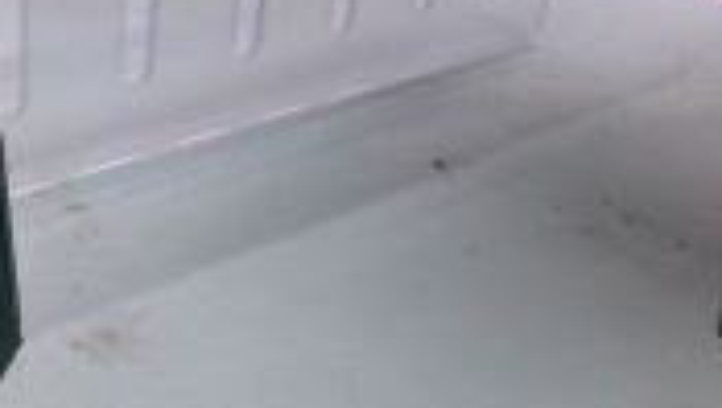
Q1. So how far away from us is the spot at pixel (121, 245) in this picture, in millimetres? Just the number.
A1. 240

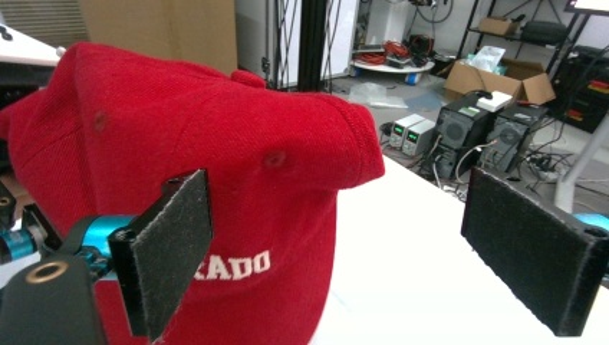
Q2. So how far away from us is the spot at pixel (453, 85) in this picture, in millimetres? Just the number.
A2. 2443

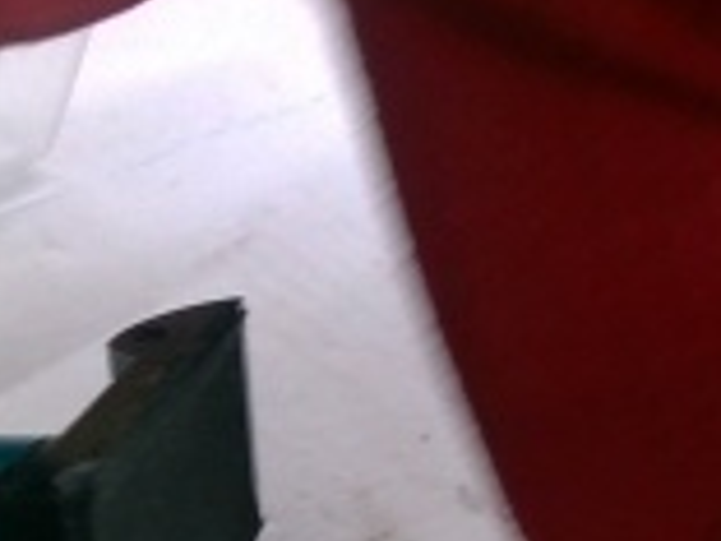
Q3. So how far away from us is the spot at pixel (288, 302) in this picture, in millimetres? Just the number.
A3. 292

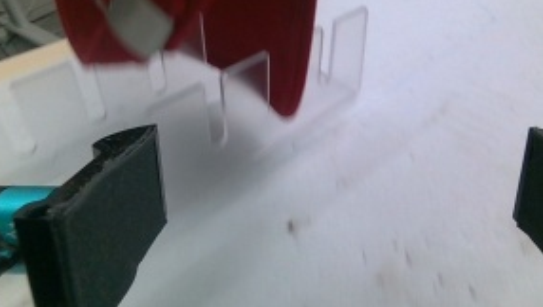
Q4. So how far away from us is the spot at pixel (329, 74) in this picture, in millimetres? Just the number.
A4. 256

